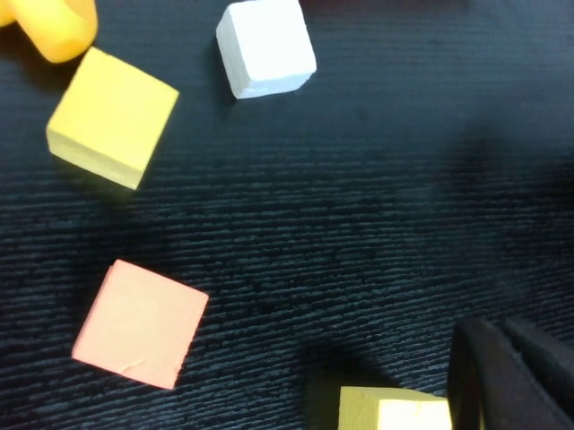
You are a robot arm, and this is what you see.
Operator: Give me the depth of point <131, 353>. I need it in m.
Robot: 0.189 m.
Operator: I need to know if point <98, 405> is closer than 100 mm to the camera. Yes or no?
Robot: No.
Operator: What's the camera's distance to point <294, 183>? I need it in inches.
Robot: 10.5 in.
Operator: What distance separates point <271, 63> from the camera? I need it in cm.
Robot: 23.9 cm.
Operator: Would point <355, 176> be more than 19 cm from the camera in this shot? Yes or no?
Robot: Yes.
